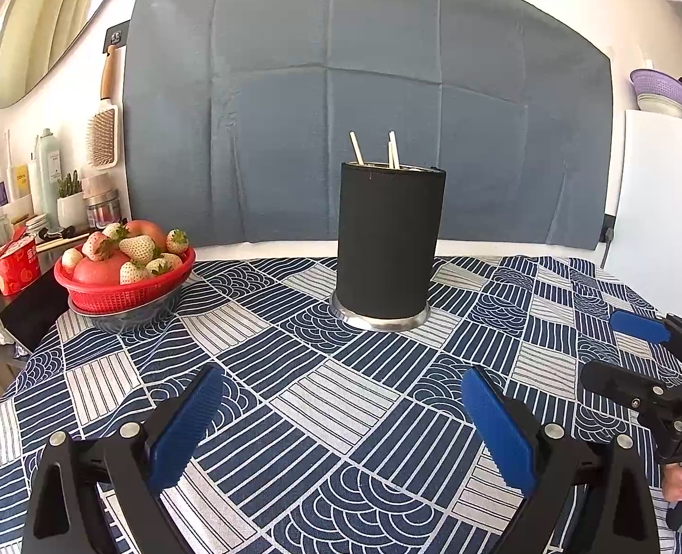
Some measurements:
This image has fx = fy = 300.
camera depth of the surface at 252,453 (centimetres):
16
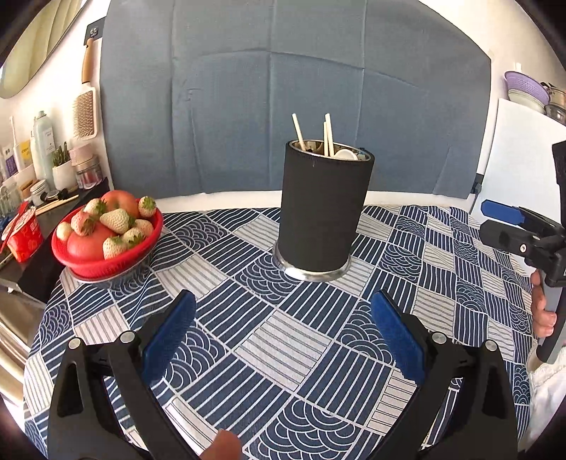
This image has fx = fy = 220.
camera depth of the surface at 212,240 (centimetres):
33
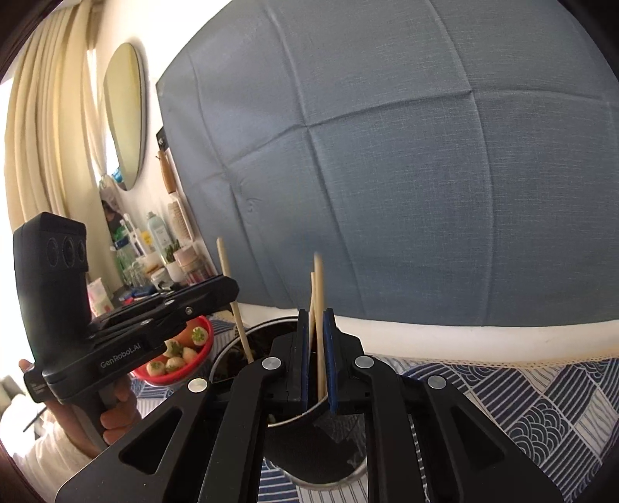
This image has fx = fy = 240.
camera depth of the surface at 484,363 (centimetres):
22
